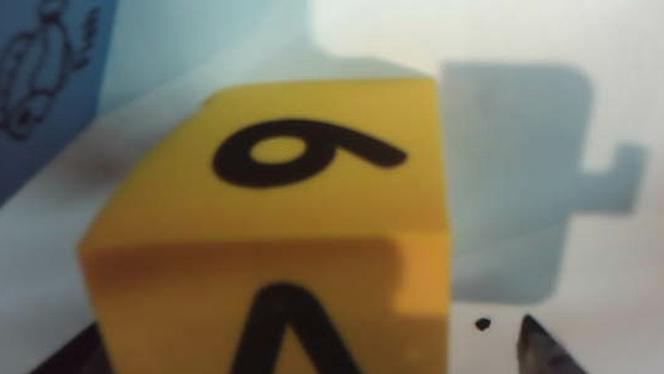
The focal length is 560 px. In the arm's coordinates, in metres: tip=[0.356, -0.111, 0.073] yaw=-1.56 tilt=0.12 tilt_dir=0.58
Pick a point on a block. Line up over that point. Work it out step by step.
Block: at (266, 263)
Spot straight below the gripper: (316, 335)
Gap right in the image ≈ -0.005 m
Gap up in the image ≈ 0.025 m
Image right, in the arm's axes = (cos(yaw), sin(yaw)) = (cos(-1.56), sin(-1.56)) = (0.011, -1.000)
Image up, in the arm's axes = (-sin(yaw), cos(yaw)) = (1.000, 0.011)
Move = gap right × image right + gap up × image up = -0.005 × (0.011, -1.000) + 0.025 × (1.000, 0.011) = (0.025, 0.005) m
New position = tip + move = (0.356, -0.111) + (0.025, 0.005) = (0.381, -0.106) m
Length of the move = √(0.025² + 0.005²) = 0.025 m
Lined up already (within 0.02 m)? 0.025 ≥ 0.02, so no
